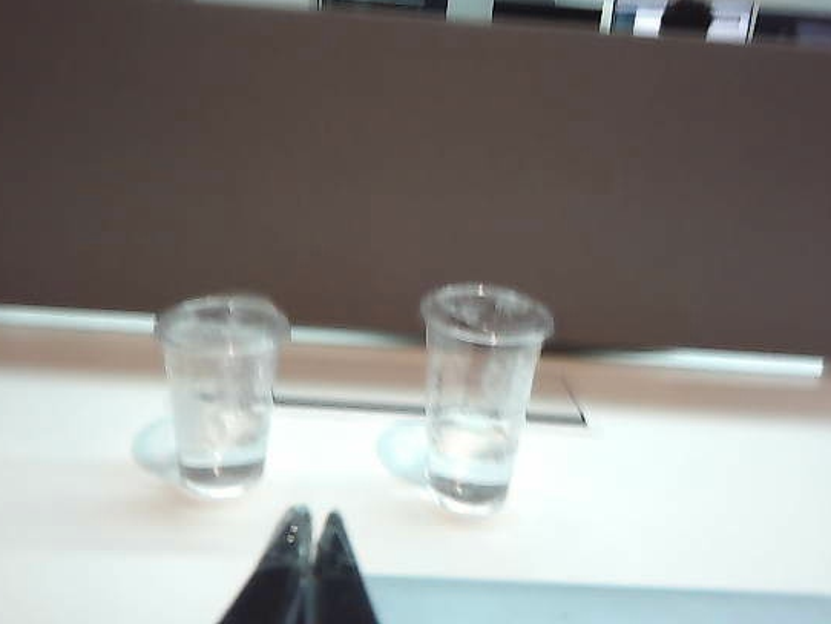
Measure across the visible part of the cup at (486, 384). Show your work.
Real size ≈ 17.1 cm
Opposite edges: (486, 284), (486, 514)
Apparent size = 514 - 284 = 230 px
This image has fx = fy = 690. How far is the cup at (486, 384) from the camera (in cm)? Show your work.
Depth = focal length * real size / apparent size = 690 * 17.1 / 230 = 51.3 cm
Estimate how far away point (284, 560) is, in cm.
8.4
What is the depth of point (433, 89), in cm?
67.8
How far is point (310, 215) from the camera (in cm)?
72.3
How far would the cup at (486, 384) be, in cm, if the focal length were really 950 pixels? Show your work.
Depth = focal length * real size / apparent size = 950 * 17.1 / 230 = 70.6 cm
